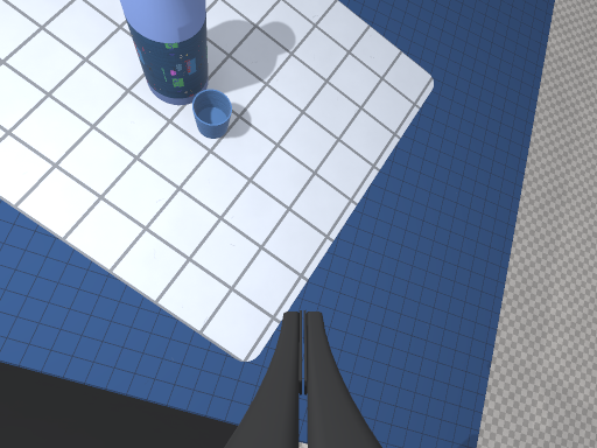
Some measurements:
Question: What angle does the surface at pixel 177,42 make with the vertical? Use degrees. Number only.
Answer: 0

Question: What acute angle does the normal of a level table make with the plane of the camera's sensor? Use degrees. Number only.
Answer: 74

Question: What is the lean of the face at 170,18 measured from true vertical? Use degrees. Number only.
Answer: 30

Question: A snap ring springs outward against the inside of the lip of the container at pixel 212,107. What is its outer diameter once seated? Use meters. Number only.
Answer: 0.037

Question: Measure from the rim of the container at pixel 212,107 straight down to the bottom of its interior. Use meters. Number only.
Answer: 0.032

